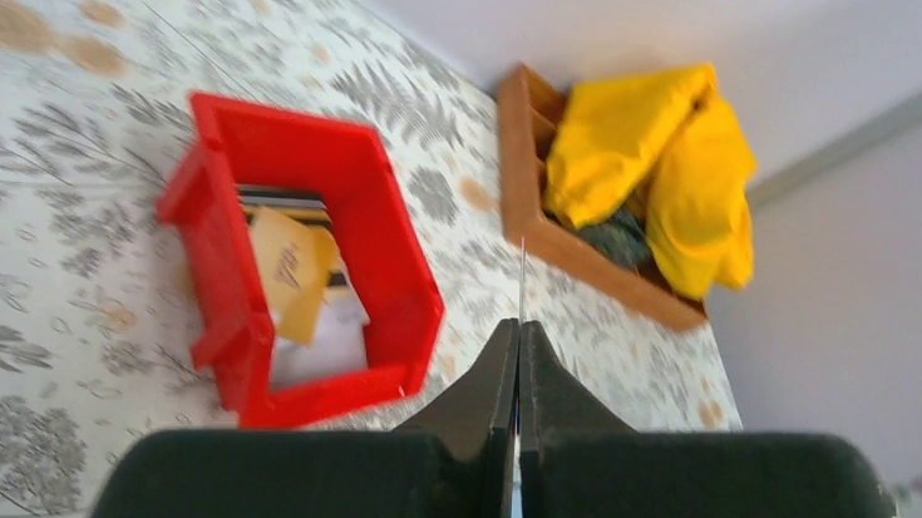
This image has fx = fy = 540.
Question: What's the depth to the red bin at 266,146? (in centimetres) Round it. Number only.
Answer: 32

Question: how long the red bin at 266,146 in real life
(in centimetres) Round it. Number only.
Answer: 18

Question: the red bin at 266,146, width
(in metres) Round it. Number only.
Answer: 0.13

